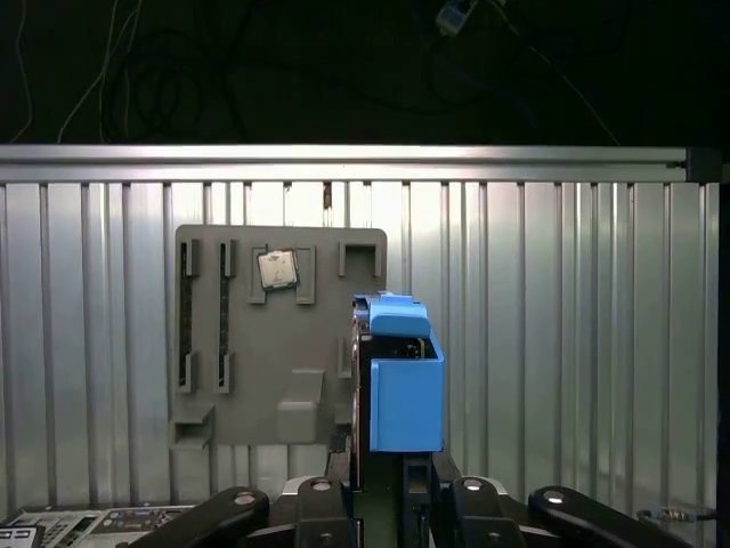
How far is pixel (71, 469) away from pixel (169, 99) in centimetres? Answer in JSON.
=> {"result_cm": 107}
Is pixel (169, 99) farther from the camera than pixel (71, 469)? Answer in JSON.
=> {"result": true}
What distance is pixel (164, 22) from the camera at in centimetres? Answer in JSON.
=> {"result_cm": 123}
I'm wondering how far pixel (164, 22) is from pixel (631, 186). Give it in centimetres. Answer in JSON.
=> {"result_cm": 128}
distance camera pixel (267, 191)
Give it in centimetres. Answer in JSON.
=> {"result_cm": 45}
